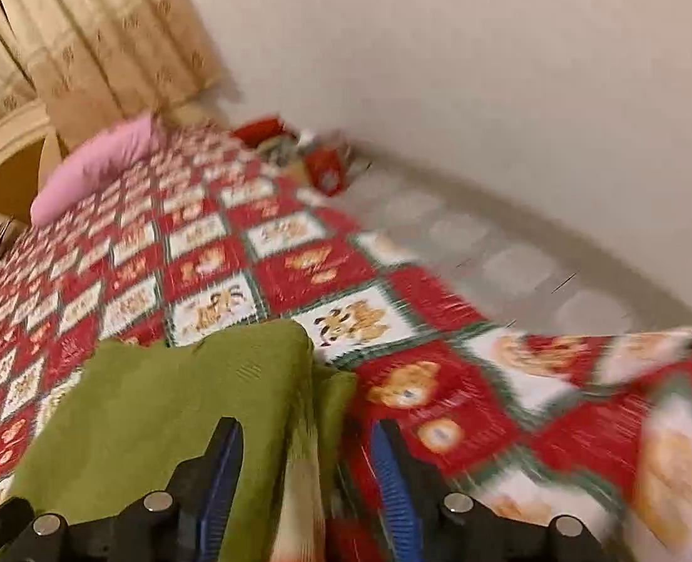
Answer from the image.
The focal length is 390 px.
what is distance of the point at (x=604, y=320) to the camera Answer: 87.9 cm
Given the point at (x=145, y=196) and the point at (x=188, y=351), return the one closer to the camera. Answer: the point at (x=188, y=351)
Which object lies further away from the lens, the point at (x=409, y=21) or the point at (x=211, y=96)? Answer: the point at (x=211, y=96)
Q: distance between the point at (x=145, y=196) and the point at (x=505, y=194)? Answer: 108.5 cm
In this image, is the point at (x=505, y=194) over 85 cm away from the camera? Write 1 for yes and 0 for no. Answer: 1
